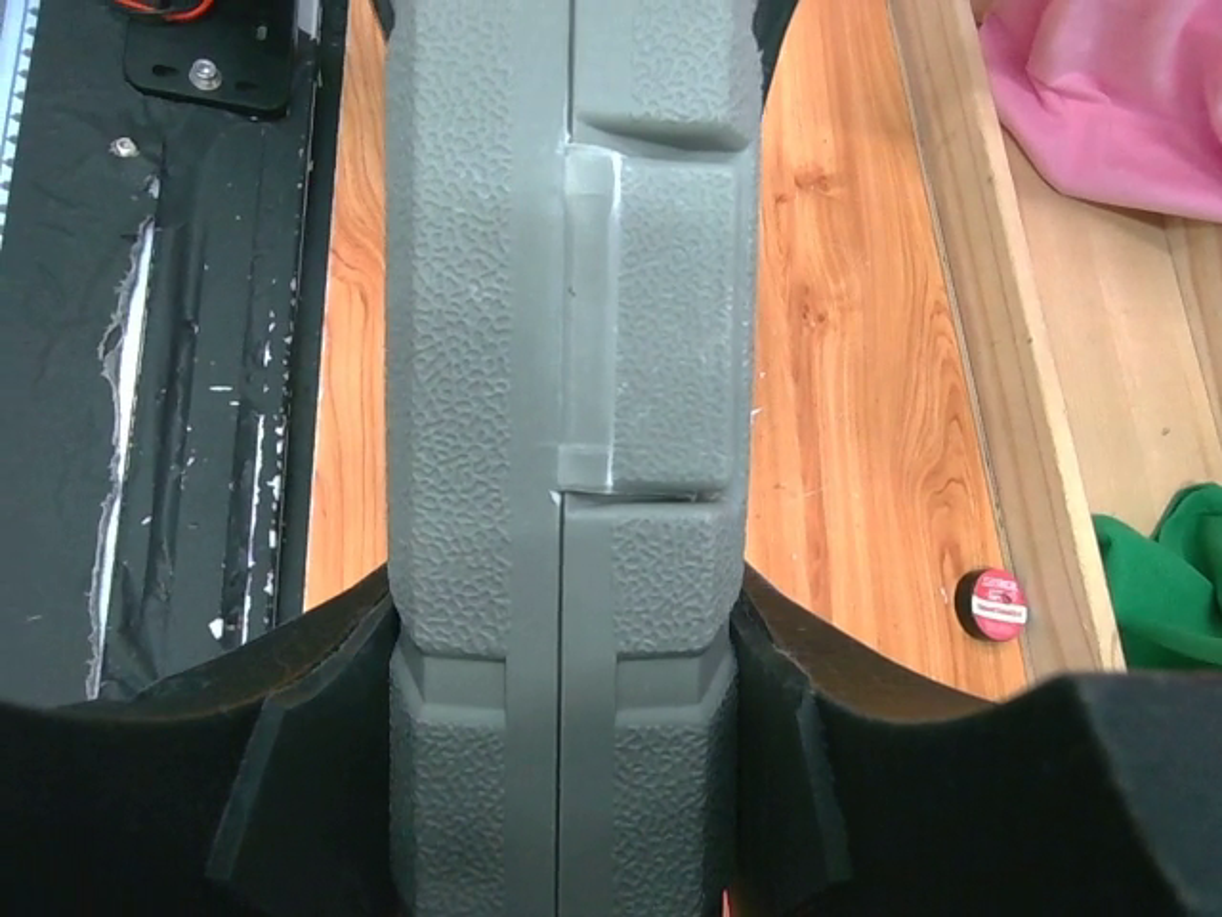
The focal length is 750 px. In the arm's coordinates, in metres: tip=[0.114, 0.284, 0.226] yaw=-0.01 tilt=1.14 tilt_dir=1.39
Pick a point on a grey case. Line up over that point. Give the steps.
Grey case: pixel (575, 151)
Spot straight below the gripper: (573, 551)
Offset right in the image ≈ -0.022 m
Offset up in the image ≈ 0.039 m
Image right, in the arm's axes = (cos(yaw), sin(yaw)) = (cos(-0.01), sin(-0.01)) = (1.000, -0.010)
Image up, in the arm's axes = (-sin(yaw), cos(yaw)) = (0.010, 1.000)
Move = offset right × image right + offset up × image up = -0.022 × (1.000, -0.010) + 0.039 × (0.010, 1.000) = (-0.022, 0.039) m
Target = tip + move = (0.114, 0.284) + (-0.022, 0.039) = (0.092, 0.323) m
Length of the move = √((-0.022)² + 0.039²) = 0.045 m
Lined up already (within 0.02 m)? 0.045 ≥ 0.02, so no
